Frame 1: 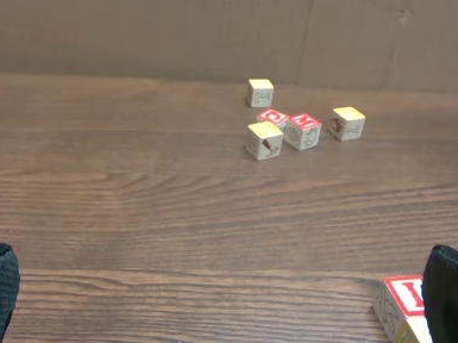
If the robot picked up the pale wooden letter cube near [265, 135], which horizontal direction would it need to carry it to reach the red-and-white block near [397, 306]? right
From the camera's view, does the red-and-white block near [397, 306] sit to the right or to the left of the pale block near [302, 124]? right
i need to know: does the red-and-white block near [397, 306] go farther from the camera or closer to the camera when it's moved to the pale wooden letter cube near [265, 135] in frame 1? farther
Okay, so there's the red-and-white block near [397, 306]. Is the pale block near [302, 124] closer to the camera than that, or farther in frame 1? farther
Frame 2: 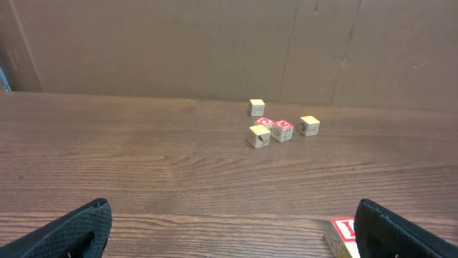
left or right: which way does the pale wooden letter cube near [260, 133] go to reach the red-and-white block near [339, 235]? right
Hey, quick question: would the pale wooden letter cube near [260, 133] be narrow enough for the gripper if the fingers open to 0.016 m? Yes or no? no
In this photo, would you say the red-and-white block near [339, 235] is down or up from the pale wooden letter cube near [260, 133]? down
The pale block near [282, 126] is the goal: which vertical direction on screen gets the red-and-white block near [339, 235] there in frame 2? up
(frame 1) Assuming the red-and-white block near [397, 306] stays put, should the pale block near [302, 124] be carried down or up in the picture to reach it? down
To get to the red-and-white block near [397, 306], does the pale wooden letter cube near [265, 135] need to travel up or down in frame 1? down
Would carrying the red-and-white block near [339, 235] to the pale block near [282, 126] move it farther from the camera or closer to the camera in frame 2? farther
